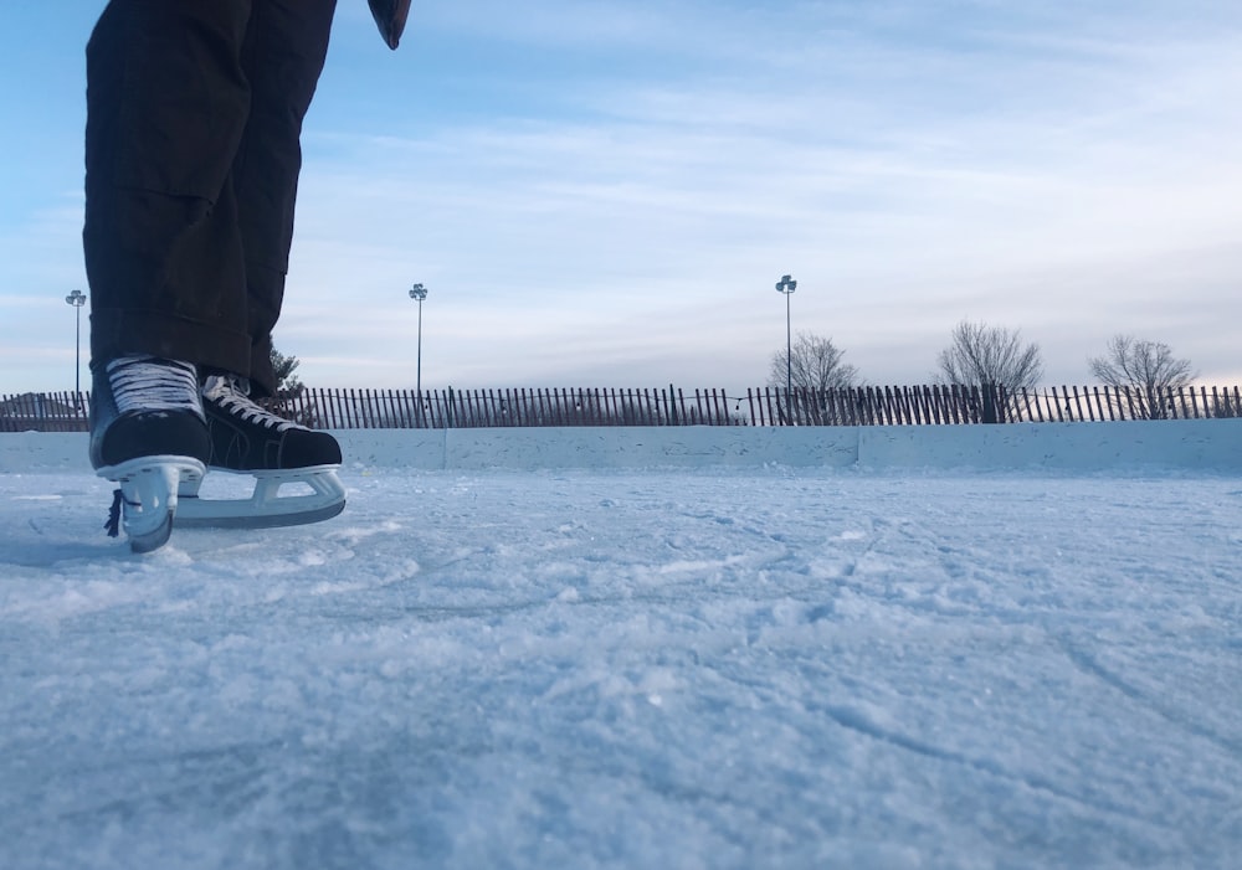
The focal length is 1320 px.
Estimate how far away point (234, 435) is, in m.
1.349
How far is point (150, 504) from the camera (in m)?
1.165
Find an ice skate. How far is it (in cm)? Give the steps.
Position in the image: (148, 442)
Endpoints: (145, 358), (148, 551)
Size in the image = √((148 − 145)² + (551 − 358)²) = 193 px
Physical size ≈ 17.1 cm
Distance from the camera = focal length × physical size / size in the image = 1320 × 17.1 / 193 = 117.0 cm
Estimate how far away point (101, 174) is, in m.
1.203
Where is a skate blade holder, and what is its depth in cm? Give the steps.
Position in the image: (261, 499)
Endpoints: (178, 506), (344, 492)
Size in the image = √((344 − 178)² + (506 − 492)²) = 167 px
Physical size ≈ 17.9 cm
Distance from the camera = focal length × physical size / size in the image = 1320 × 17.9 / 167 = 141.5 cm
